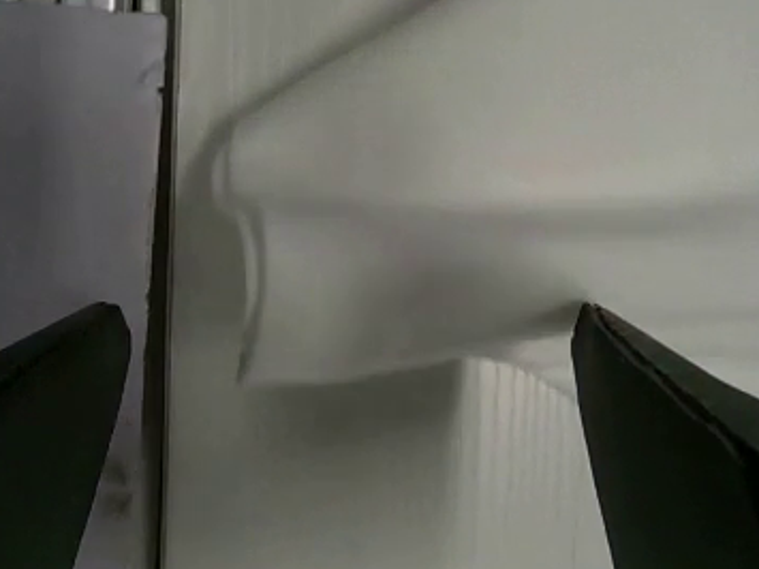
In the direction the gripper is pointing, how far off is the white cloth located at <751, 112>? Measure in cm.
~5.6cm
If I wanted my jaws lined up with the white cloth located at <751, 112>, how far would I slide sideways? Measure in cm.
right by 8.7cm
